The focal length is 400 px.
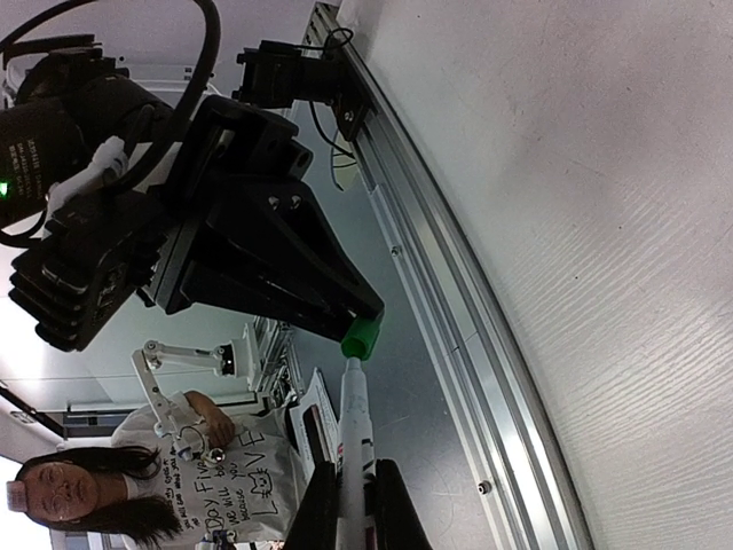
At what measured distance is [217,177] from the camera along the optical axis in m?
0.144

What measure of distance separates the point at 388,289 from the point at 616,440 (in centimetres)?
28.2

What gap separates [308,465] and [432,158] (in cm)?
60.2

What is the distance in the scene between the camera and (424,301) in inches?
14.34

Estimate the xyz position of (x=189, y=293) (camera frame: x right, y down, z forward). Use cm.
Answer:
(-7.1, 0.8, 15.5)

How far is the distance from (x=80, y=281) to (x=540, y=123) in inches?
11.01

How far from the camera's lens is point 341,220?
1.780 feet

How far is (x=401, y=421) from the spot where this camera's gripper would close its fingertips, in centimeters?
33.7

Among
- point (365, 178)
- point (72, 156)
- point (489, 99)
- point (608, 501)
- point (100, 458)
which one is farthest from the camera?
point (100, 458)

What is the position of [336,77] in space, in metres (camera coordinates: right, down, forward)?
(-0.030, -0.268, 0.488)

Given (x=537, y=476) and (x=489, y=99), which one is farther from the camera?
(x=489, y=99)

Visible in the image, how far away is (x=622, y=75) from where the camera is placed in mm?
180

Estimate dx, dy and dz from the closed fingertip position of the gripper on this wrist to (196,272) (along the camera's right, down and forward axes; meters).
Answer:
(-0.068, -0.053, 0.057)

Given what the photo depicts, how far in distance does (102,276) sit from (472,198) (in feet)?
0.956

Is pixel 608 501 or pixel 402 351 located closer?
pixel 608 501

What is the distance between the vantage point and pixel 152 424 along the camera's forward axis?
91.5 centimetres

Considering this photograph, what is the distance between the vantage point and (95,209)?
0.089 m

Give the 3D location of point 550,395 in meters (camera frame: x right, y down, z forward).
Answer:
(0.135, 0.085, 0.248)

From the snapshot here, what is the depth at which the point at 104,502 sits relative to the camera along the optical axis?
28.18 inches

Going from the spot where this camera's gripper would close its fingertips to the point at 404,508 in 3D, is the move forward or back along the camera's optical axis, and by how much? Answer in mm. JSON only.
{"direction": "back", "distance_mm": 24}

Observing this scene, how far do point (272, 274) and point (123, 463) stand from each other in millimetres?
974

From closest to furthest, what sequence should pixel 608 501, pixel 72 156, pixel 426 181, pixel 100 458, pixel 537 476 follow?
pixel 72 156, pixel 608 501, pixel 537 476, pixel 426 181, pixel 100 458

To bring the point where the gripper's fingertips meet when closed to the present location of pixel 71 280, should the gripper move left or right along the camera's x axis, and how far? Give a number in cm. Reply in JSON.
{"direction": "left", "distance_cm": 6.7}

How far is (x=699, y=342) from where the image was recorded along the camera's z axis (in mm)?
152

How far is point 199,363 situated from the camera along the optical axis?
0.952 meters

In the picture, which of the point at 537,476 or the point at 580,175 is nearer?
the point at 580,175

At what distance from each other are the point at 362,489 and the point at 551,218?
0.747 feet
